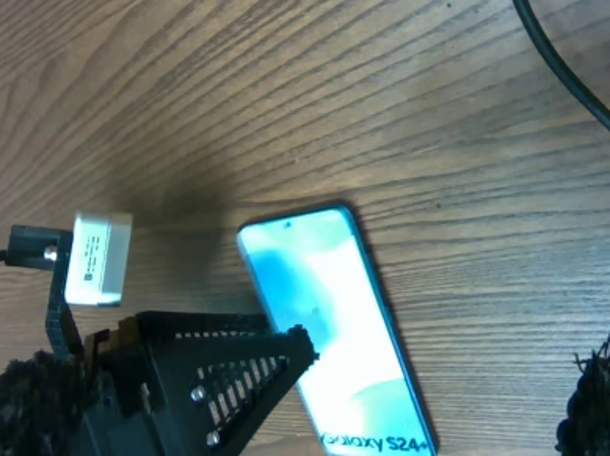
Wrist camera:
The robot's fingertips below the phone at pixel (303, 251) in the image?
Yes.
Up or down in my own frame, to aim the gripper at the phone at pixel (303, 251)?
For pointing at the phone at pixel (303, 251), the required vertical shift in the gripper frame is down.
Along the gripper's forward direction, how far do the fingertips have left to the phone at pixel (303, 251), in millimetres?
Estimated 162 millimetres.
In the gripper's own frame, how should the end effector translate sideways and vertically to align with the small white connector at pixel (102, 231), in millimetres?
It's 101 millimetres to the left and 35 millimetres down.
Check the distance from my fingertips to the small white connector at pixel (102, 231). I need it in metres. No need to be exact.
0.16 metres from the fingertips.
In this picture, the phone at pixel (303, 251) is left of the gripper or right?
I'd say left.
